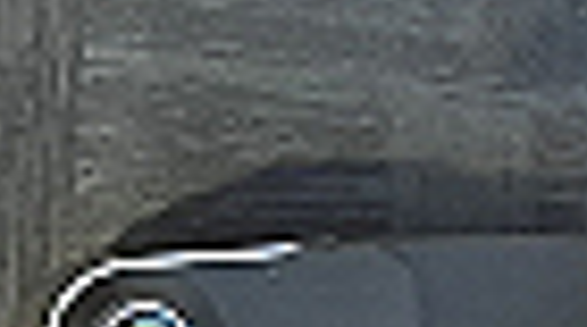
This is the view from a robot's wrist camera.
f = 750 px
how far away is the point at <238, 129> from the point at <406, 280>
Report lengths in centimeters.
32.3
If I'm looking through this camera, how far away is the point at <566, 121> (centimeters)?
85.2
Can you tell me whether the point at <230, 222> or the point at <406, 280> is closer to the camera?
point at <406, 280>
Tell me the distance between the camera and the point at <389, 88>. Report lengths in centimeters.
80.8
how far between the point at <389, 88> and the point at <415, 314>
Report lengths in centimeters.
37.9
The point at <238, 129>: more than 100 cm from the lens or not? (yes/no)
No
